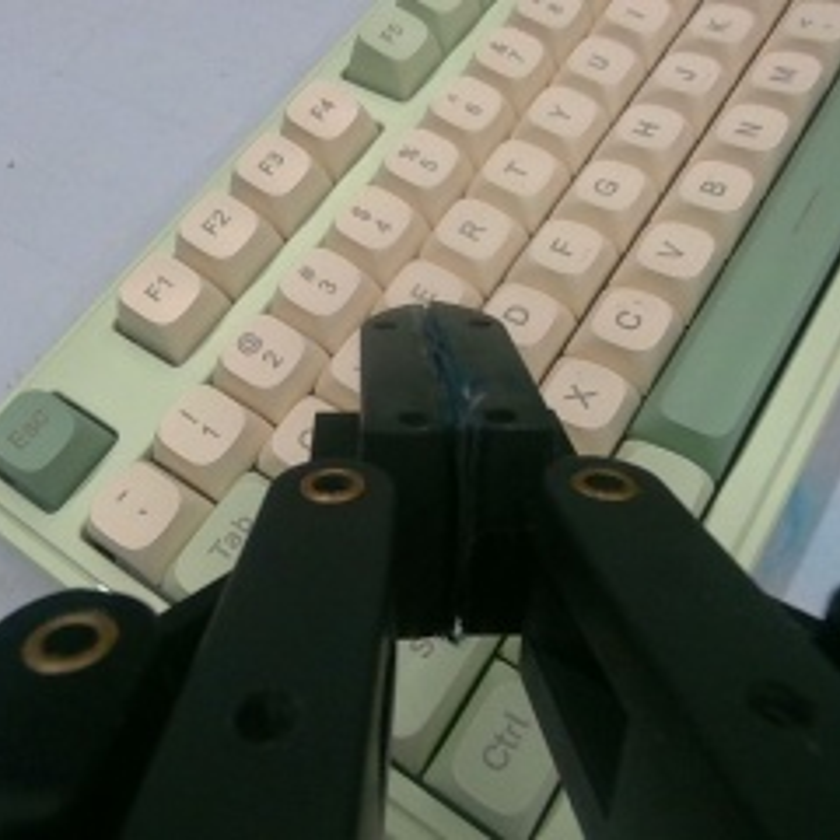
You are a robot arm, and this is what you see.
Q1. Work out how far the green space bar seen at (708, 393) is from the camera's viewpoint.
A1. It's roughly 13.8 cm from the lens.

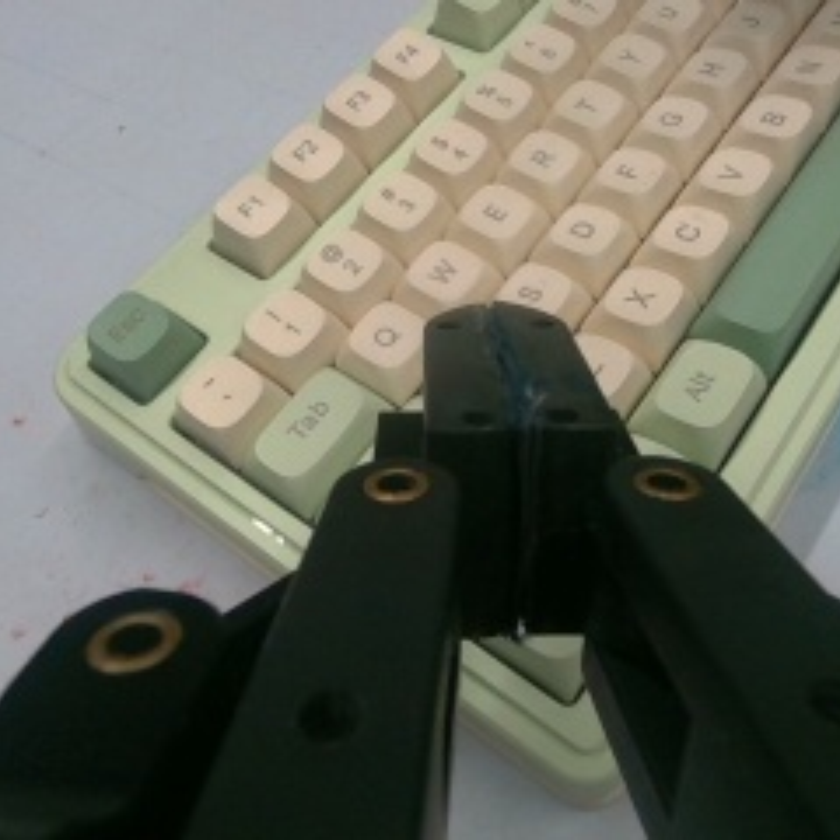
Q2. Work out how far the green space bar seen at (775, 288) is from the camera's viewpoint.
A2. It's roughly 14.5 cm from the lens.

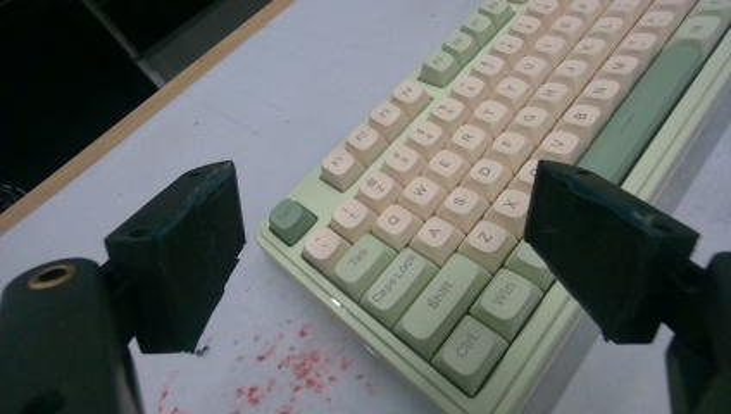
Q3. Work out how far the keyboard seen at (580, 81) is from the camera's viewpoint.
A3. It's roughly 18.4 cm from the lens.

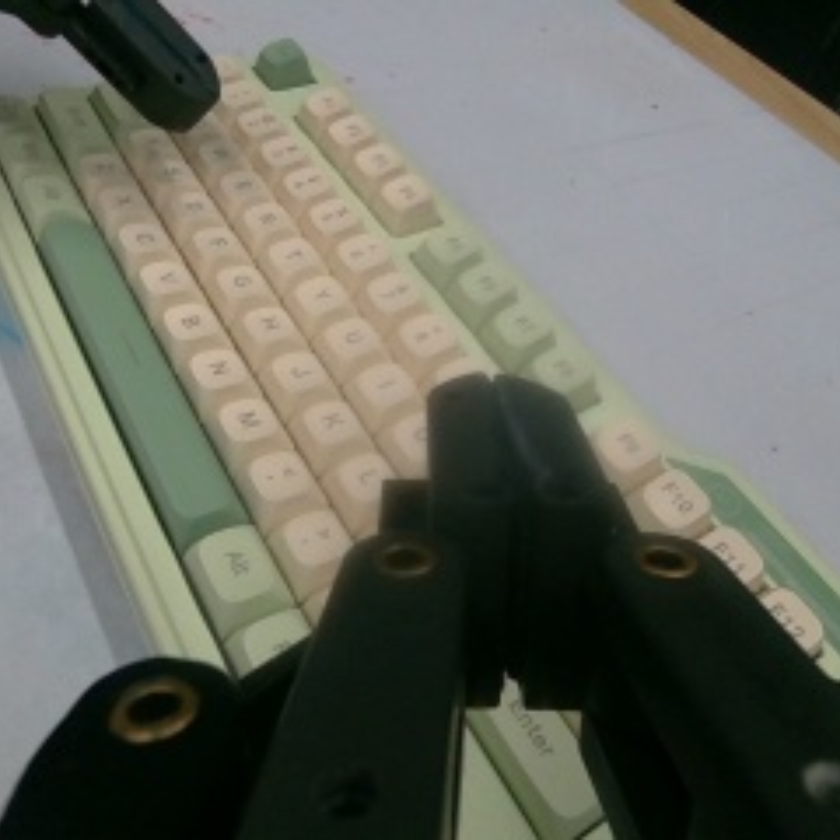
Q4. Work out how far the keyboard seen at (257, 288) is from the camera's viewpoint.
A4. It's roughly 22.2 cm from the lens.

